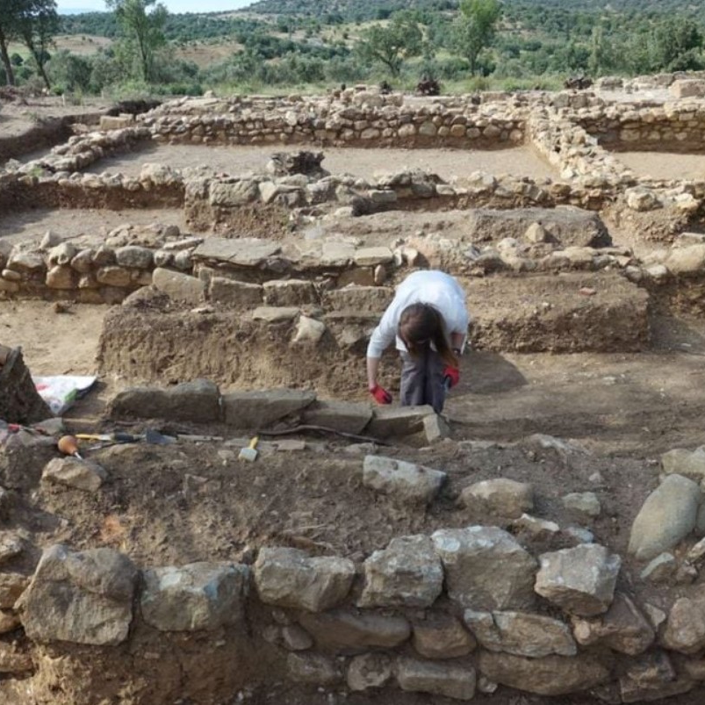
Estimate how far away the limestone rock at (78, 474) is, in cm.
343.0
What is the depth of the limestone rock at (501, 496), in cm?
330.3
